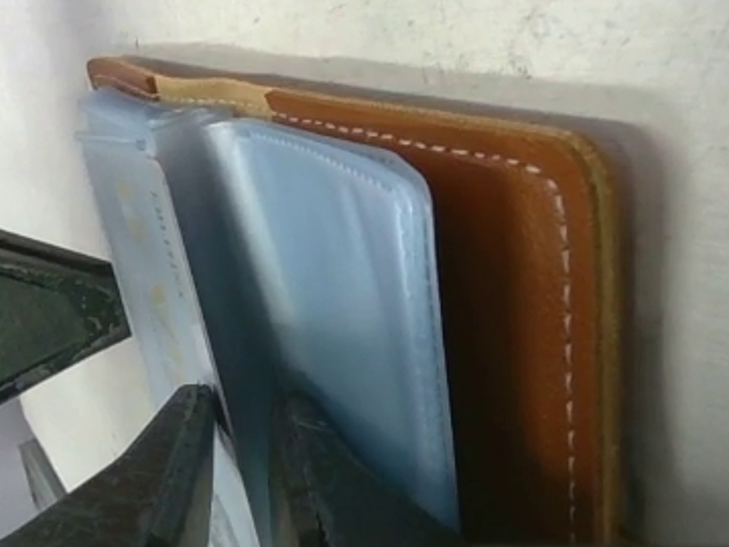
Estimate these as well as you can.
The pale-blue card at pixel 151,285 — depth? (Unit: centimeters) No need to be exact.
about 16 cm

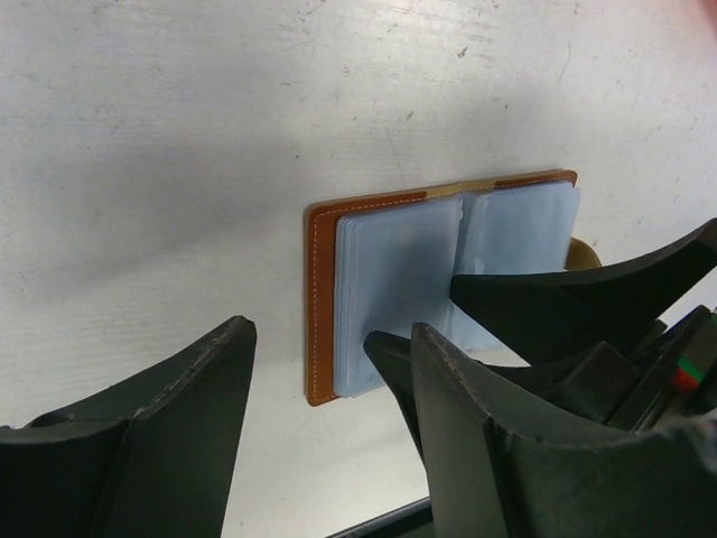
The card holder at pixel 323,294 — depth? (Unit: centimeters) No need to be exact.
about 22 cm

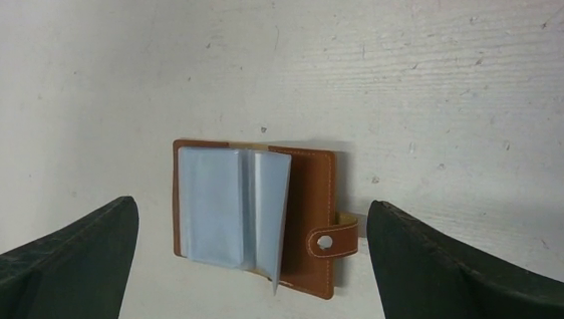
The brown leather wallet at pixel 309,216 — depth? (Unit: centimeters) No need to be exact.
about 31 cm

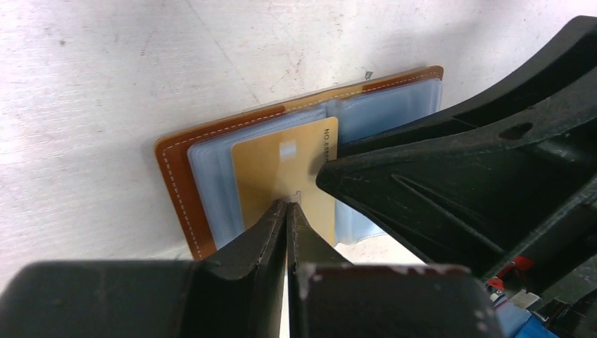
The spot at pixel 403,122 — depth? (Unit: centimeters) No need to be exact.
about 17 cm

